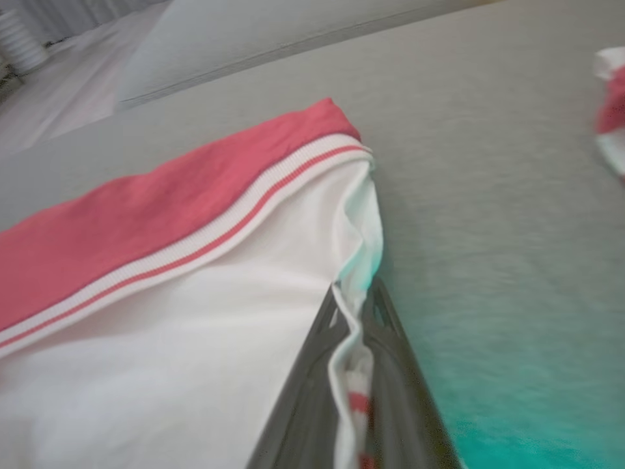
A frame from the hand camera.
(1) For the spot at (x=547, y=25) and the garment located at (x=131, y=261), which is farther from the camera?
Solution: The spot at (x=547, y=25) is more distant.
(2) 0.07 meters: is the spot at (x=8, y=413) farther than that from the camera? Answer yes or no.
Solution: yes
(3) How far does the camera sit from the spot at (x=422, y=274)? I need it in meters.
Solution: The camera is 0.103 meters from the spot at (x=422, y=274).
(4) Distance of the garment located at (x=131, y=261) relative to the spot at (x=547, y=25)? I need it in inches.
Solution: 10.8 inches
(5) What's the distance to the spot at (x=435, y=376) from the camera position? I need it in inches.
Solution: Looks like 3.3 inches.
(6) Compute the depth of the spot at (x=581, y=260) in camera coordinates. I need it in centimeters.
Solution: 9.1 centimeters.
